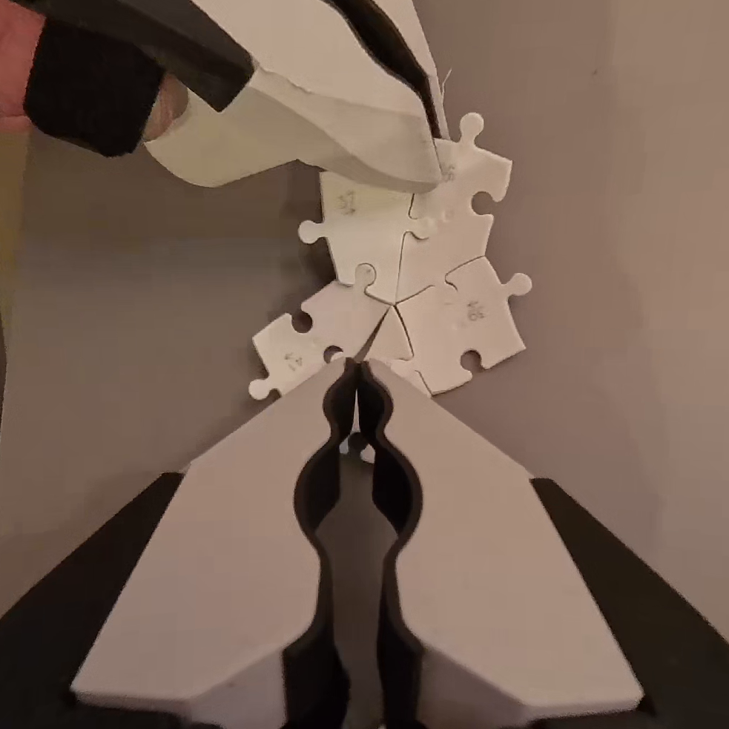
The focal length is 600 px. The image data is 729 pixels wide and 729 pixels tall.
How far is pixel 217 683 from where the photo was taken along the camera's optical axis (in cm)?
6.2

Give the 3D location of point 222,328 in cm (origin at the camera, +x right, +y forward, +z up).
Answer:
(-4.1, 17.1, 0.9)

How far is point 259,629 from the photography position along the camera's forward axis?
0.223 ft

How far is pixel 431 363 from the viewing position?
16.1 centimetres

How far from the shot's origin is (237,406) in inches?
6.54

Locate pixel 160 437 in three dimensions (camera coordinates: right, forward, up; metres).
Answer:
(-0.058, 0.167, -0.022)

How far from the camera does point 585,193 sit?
16.5 cm

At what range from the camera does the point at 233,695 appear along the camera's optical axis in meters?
0.06

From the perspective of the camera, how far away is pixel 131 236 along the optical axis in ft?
0.59

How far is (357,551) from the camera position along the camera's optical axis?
0.504 feet

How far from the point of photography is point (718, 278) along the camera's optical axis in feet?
0.51

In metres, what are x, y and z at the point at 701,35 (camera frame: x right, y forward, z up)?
(0.088, 0.169, 0.085)
